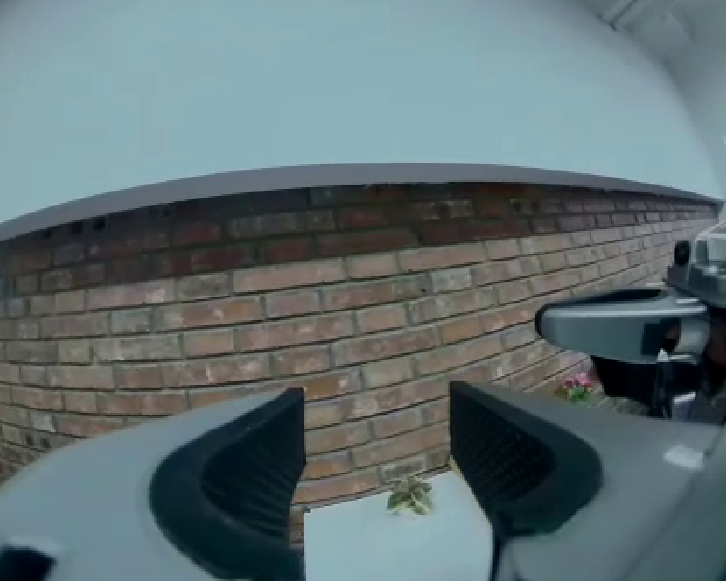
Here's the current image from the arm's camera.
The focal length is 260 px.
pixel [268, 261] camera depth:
0.531 m
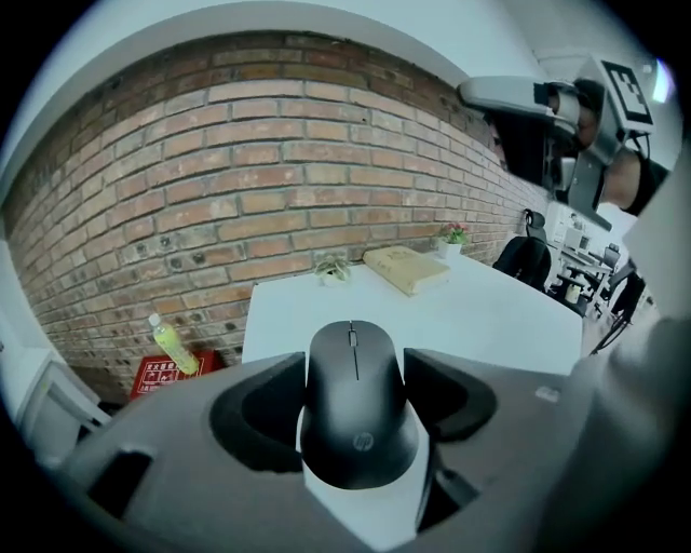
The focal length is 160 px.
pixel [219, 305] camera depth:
0.416 m
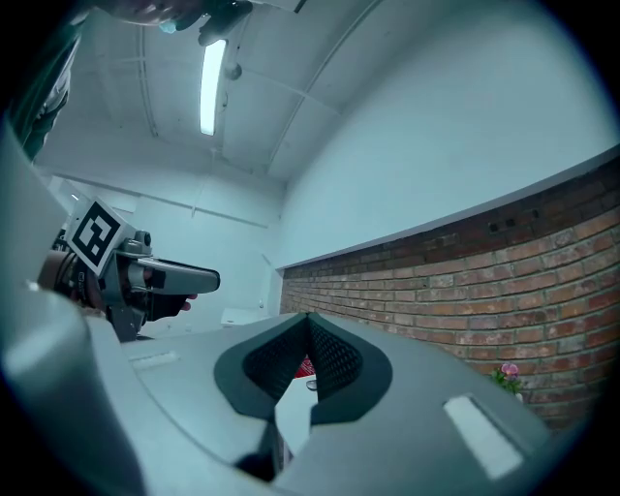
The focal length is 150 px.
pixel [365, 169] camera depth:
0.885 m
